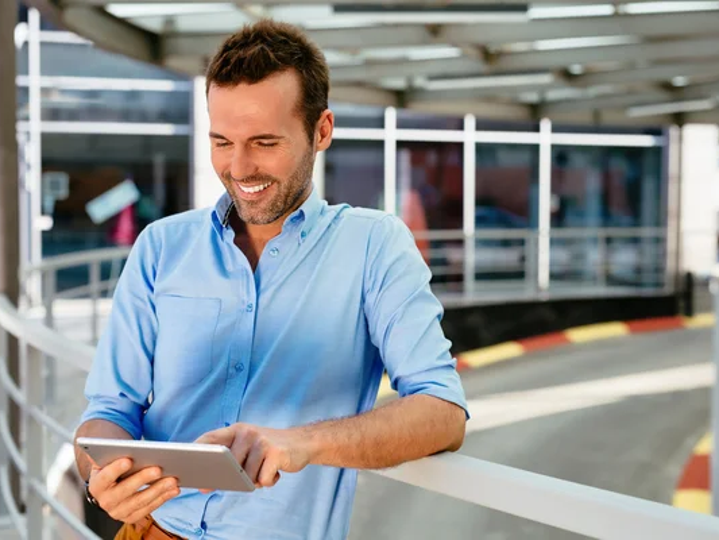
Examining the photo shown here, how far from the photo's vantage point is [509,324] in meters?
11.1

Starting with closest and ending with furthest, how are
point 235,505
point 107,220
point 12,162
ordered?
point 235,505 → point 12,162 → point 107,220

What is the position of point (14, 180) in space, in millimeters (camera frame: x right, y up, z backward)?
(-1478, 384, -4384)

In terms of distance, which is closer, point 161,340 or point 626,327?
point 161,340

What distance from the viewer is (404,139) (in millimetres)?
13409

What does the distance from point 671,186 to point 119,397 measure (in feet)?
43.9

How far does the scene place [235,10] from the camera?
654 centimetres

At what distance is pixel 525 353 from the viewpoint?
10276 millimetres

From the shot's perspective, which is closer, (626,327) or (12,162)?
(12,162)

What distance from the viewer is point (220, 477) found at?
1226 mm

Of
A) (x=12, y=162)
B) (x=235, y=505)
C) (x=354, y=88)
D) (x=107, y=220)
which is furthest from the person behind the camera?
(x=107, y=220)

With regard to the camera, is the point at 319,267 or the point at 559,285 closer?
the point at 319,267

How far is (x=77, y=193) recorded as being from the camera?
12.4m

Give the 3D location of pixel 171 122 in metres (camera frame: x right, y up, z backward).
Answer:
(-2.29, 1.80, -12.54)

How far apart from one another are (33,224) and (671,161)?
8.40m

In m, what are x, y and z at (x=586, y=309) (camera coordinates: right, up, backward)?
(2.59, -0.45, -11.78)

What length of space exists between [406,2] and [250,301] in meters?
4.05

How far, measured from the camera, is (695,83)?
1022cm

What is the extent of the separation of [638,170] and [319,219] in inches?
526

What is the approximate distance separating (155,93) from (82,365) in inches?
423

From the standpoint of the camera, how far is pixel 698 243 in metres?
13.8

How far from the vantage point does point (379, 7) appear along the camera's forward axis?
6.02 metres

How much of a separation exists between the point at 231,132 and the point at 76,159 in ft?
37.3
